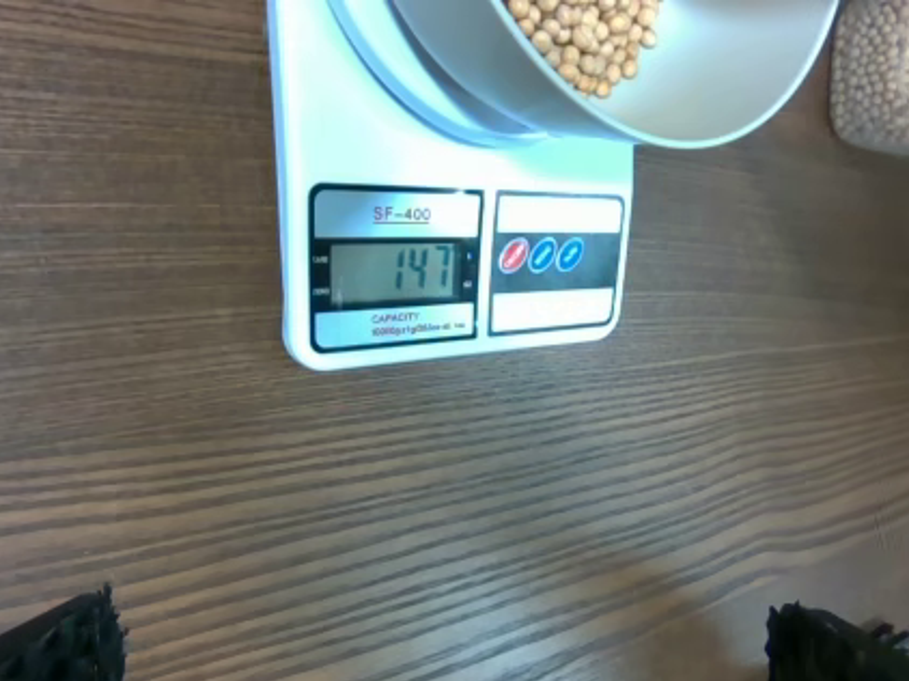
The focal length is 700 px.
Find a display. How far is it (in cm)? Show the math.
Location: (382, 270)
Edges: (392, 244), (394, 300)
Span in the image = √((394 − 392)² + (300 − 244)²) = 56 px
True span ≈ 1.9 cm
Depth = focal length × true span / span in the image = 700 × 1.9 / 56 = 23.8 cm
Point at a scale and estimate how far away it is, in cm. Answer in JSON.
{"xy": [453, 214], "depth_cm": 25.1}
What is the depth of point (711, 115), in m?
0.216
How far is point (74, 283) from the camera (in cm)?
20.7
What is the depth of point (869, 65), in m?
0.377
